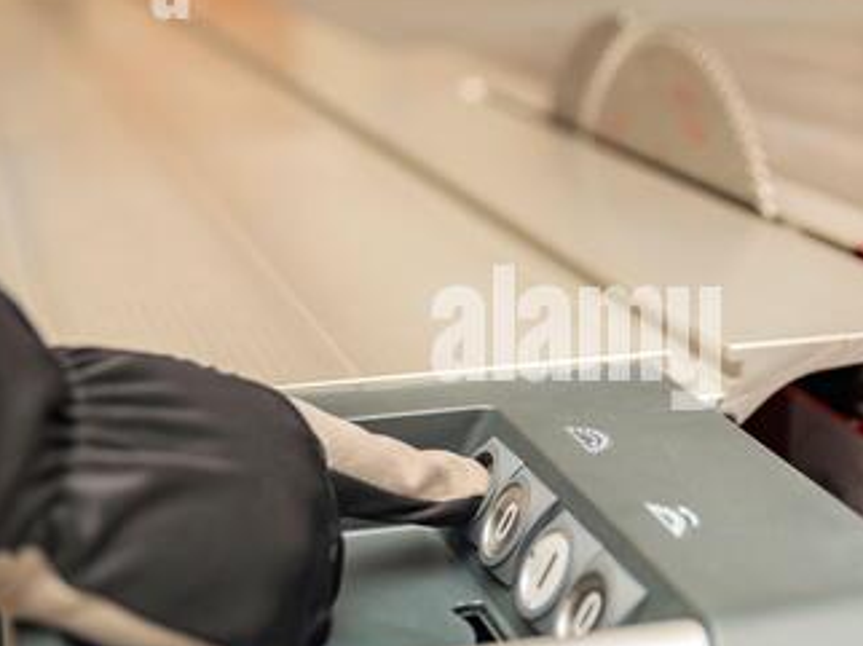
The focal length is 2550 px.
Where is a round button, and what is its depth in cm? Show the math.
Position in the image: (502, 524)
Edge pixels: (486, 564), (518, 483)
Size in pixels = sqrt((518 - 486)^2 + (564 - 483)^2) = 87 px
True size ≈ 3.0 cm
Depth = focal length * true size / size in pixels = 2550 * 3.0 / 87 = 87.9 cm
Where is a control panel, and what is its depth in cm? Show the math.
Position in the image: (548, 553)
Edge pixels: (478, 451), (604, 625)
Size in pixels = sqrt((604 - 478)^2 + (625 - 451)^2) = 215 px
True size ≈ 7.0 cm
Depth = focal length * true size / size in pixels = 2550 * 7.0 / 215 = 83.0 cm
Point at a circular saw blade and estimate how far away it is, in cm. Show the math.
Position in the image: (666, 105)
Edge pixels: (574, 44), (773, 180)
Size in pixels = sqrt((773 - 574)^2 + (180 - 44)^2) = 241 px
True size ≈ 12.9 cm
Depth = focal length * true size / size in pixels = 2550 * 12.9 / 241 = 136.5 cm
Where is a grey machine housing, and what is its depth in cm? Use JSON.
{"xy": [663, 623], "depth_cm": 76.4}
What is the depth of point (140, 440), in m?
0.766
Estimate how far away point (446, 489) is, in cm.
87.9
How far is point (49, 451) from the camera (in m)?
0.743
